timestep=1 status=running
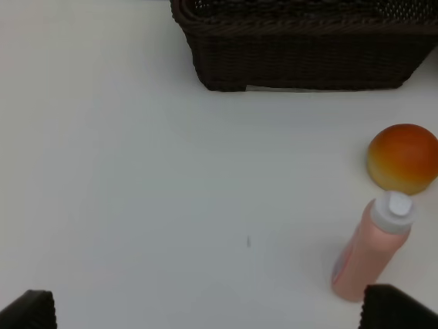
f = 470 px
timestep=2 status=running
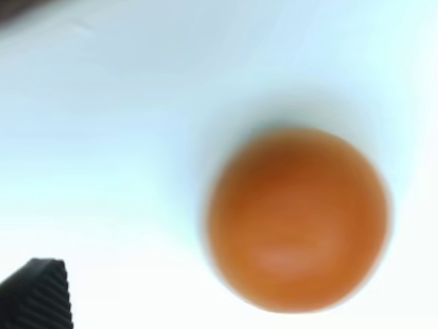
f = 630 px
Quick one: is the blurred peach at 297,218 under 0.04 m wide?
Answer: no
